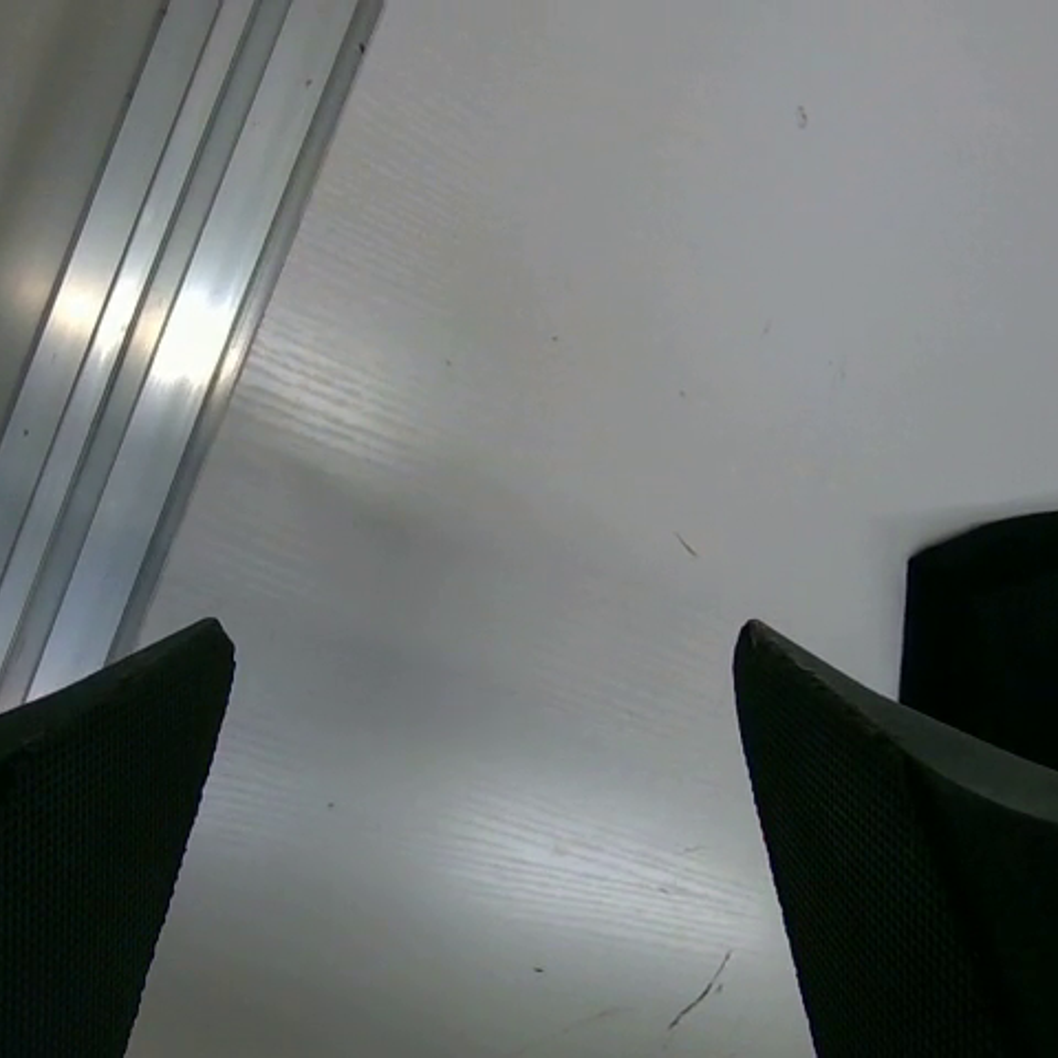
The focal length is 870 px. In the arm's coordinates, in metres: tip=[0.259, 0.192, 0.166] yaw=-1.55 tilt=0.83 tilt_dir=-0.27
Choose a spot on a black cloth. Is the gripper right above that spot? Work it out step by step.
Black cloth: at (1052, 627)
Going straight down, the gripper lands at: (359, 545)
Gap right in the picture ≈ 0.312 m
Gap up in the picture ≈ -0.044 m
Picture right, in the arm's axes = (cos(yaw), sin(yaw)) = (cos(-1.55), sin(-1.55)) = (0.021, -1.000)
Picture up, in the arm's axes = (-sin(yaw), cos(yaw)) = (1.000, 0.021)
Move = gap right · picture right + gap up · picture up = 0.312 · (0.021, -1.000) + (-0.044) · (1.000, 0.021) = (-0.037, -0.313) m
Target = tip + move = (0.259, 0.192) + (-0.037, -0.313) = (0.222, -0.121) m
Distance to move = √((-0.037)² + (-0.313)²) = 0.315 m
Lined up (within 0.02 m)? 0.315 ≥ 0.02, so no
